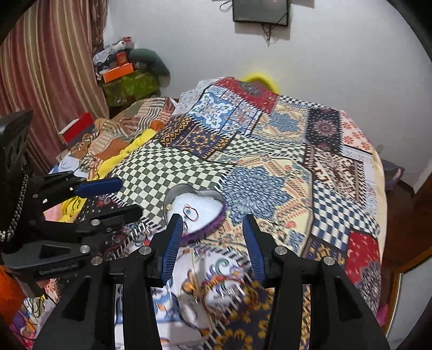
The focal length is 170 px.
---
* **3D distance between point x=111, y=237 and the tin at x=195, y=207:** 16cm
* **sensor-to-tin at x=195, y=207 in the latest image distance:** 26cm
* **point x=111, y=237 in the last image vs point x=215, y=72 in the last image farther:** point x=215, y=72 in the last image
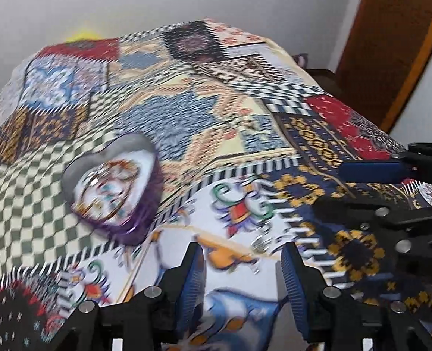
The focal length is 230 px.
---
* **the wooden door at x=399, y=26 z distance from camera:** 102cm
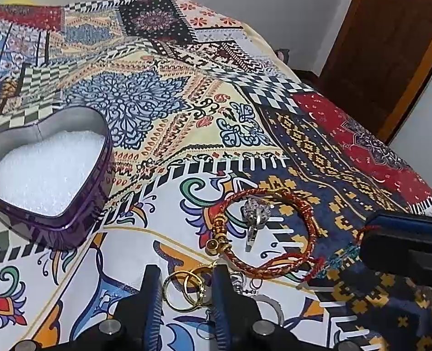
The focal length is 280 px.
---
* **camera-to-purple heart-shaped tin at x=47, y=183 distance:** 15cm
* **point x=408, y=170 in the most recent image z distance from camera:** 28cm
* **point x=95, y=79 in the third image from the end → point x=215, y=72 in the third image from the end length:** 123cm
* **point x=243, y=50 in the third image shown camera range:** 57cm
